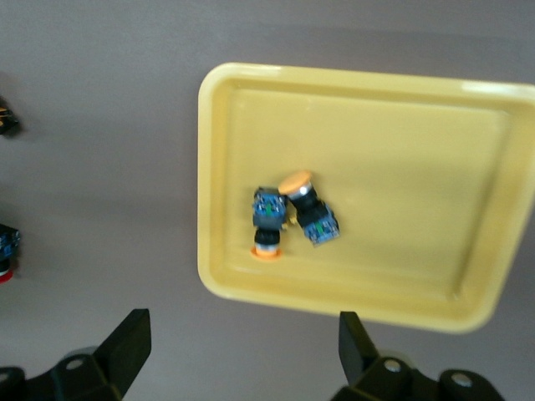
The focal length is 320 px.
the tray at (x=467, y=251) distance from fingertips:
306 mm.
